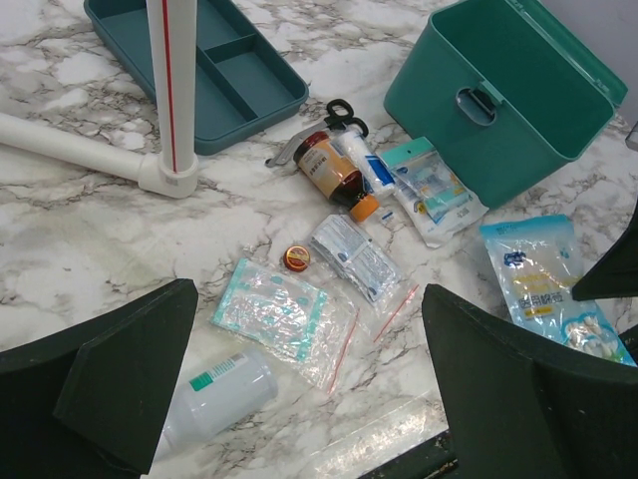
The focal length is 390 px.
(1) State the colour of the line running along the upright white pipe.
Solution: Red
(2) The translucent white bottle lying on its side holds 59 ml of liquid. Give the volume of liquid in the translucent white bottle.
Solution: 59 ml
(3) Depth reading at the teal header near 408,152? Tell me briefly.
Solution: 46.2 centimeters, roughly.
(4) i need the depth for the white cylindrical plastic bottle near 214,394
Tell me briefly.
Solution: Depth: 27.8 centimeters.
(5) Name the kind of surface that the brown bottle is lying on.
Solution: A marble-patterned surface
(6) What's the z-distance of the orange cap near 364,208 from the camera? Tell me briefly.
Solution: Close to 39.9 centimeters.
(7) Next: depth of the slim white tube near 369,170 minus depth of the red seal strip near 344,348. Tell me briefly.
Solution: The slim white tube near 369,170 is farther by 5.9 centimeters.
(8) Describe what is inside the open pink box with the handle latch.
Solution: The open box is green rather than pink, and no contents can be seen in it.
